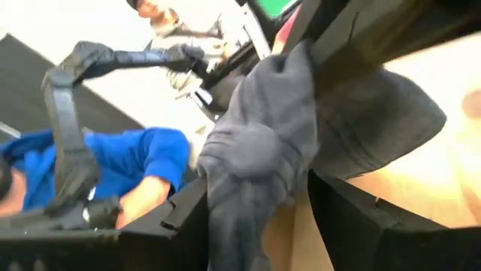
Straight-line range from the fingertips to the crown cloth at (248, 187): 1.1 in.
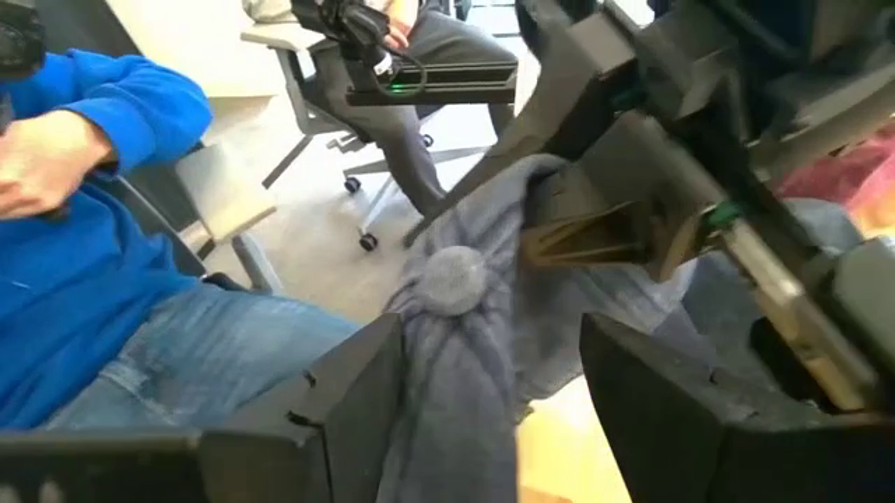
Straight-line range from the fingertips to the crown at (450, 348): 0.5 in.
